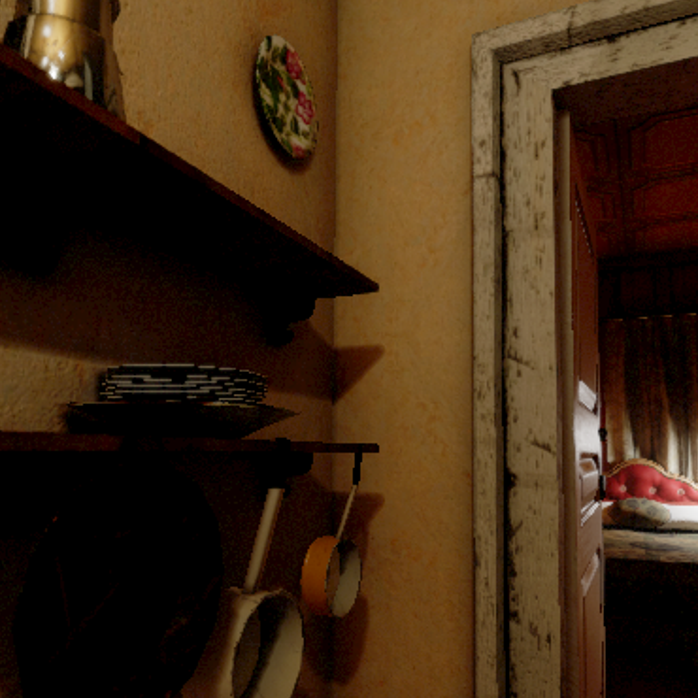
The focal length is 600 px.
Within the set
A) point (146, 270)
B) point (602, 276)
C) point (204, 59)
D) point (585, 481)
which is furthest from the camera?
point (602, 276)

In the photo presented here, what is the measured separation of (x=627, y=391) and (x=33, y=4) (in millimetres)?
5319

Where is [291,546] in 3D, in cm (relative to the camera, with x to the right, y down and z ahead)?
(-15, 53, 158)

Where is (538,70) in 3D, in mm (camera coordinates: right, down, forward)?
(527, -755, 1725)

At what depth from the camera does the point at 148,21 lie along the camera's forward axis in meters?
1.27

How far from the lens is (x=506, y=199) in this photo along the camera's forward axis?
1.71 m

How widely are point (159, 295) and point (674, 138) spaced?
337cm

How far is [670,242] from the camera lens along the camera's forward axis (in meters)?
5.14

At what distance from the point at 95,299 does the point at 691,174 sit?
4017 millimetres

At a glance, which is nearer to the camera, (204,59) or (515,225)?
(204,59)

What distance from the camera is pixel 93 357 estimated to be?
107cm

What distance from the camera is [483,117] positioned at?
1732 mm

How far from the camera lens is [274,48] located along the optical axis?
1.64m

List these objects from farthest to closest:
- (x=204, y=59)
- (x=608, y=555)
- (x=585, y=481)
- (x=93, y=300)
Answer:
(x=608, y=555)
(x=585, y=481)
(x=204, y=59)
(x=93, y=300)

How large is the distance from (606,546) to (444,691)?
8.74 ft

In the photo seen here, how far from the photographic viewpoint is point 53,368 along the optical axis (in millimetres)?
999

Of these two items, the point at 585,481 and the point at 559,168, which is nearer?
the point at 559,168

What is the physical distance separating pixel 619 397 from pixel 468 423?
416 cm

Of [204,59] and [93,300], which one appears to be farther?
[204,59]

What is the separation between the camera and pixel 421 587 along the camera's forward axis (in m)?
1.63

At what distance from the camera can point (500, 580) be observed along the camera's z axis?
1520 millimetres

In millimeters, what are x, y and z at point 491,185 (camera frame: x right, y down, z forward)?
(394, -436, 1688)

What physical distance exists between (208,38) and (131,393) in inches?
35.6
